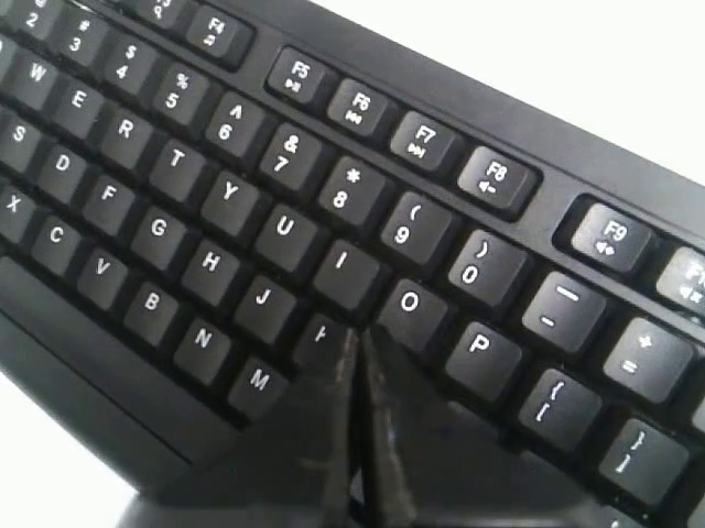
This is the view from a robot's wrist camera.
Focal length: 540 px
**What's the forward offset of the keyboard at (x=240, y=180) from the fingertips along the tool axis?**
4.4 centimeters.

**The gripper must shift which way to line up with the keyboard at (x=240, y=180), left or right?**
Left.

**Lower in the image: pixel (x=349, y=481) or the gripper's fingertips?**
Pixel (x=349, y=481).

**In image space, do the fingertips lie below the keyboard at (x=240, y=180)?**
Yes.

